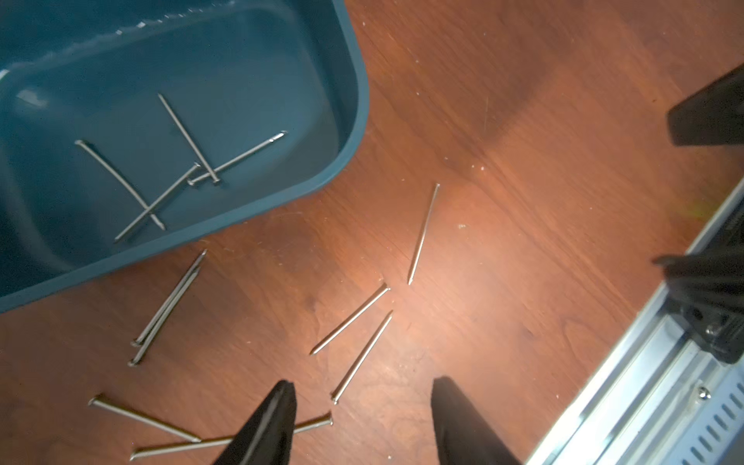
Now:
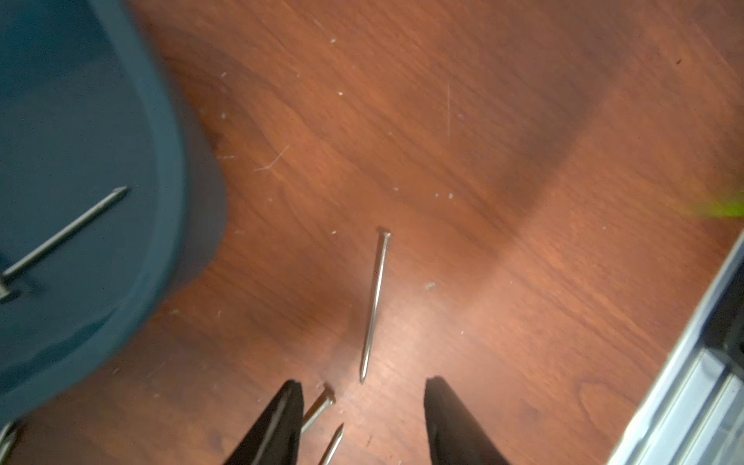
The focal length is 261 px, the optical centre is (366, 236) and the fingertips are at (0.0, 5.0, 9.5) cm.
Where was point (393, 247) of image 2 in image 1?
[440, 196]
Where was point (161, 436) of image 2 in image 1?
[278, 291]
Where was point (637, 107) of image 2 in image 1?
[620, 128]
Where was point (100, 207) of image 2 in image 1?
[270, 141]
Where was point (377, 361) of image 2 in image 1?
[421, 271]
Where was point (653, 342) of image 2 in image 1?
[625, 301]
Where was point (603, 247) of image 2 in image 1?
[589, 221]
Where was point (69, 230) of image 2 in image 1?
[251, 151]
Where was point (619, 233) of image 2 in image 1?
[603, 214]
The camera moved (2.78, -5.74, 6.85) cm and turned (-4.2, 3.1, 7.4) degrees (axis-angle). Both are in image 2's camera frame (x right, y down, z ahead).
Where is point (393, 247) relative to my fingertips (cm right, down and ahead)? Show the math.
In image 1: (440, 196)
Lens distortion: small
With the camera's turn undone = (440, 196) rotated by (4.2, -3.1, -7.4) degrees = (419, 169)
Shift in y = 169 - 247 = -78 px
Pixels from centre = 169 - 236 = -67 px
Depth = (focal length × move down - pixels from centre × move ahead) / shift = (261 × (-5.74) - (-67) × 6.85) / (-78) = (-1498.14 - (-458.95)) / (-78) = -1039.19 / (-78) = 13.3 cm
Right of the camera = (x - centre x) × depth / focal length = (393 - 366) × 13.3 / 261 = 1.4 cm
Down from the camera = (y - centre y) × depth / focal length = (247 - 236) × 13.3 / 261 = 0.6 cm
From the fingertips = (right, down, depth) - fingertips = (1.4, 0.6, 13.3) - (0.0, 5.0, 9.5) = (1.4, -4.4, 3.8) cm
Would closing now pinch that exact spot? no
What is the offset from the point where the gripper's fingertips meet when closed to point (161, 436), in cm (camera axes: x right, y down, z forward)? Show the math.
In image 1: (278, 291)
Lens distortion: small
With the camera's turn undone = (278, 291) rotated by (4.2, -3.1, -7.4) degrees = (270, 284)
Shift in y = 284 - 436 = -152 px
Pixels from centre = 284 - 236 = 48 px
Depth = (focal length × move down - pixels from centre × move ahead) / shift = (261 × (-5.74) - 48 × 6.85) / (-152) = (-1498.14 - 328.8) / (-152) = -1826.94 / (-152) = 12.0 cm
Right of the camera ≈ -9.5 cm
Down from the camera ≈ 8.6 cm
From the fingertips = (right, down, depth) - fingertips = (-9.5, 8.6, 12.0) - (0.0, 5.0, 9.5) = (-9.5, 3.6, 2.5) cm
Would closing now pinch that exact spot? no
